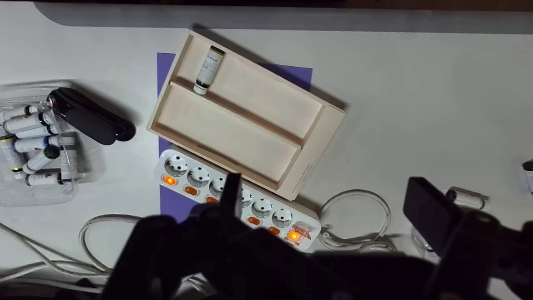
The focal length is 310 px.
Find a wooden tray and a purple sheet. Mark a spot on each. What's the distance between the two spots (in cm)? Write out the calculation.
Wooden tray: at (319, 145), depth ≈ 52.9 cm
Purple sheet: at (176, 206), depth ≈ 58.9 cm
Offset across the image ≈ 28.9 cm
Depth offset = 58.9 - 52.9 = 6.0 cm
Total distance = √(offset across the image² + depth offset²) = √(28.9² + 6.0²) = 29.5 cm
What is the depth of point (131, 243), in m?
0.097
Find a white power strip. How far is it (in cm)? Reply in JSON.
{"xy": [310, 215], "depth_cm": 55.7}
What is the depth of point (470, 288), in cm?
7.2
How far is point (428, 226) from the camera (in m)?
0.139
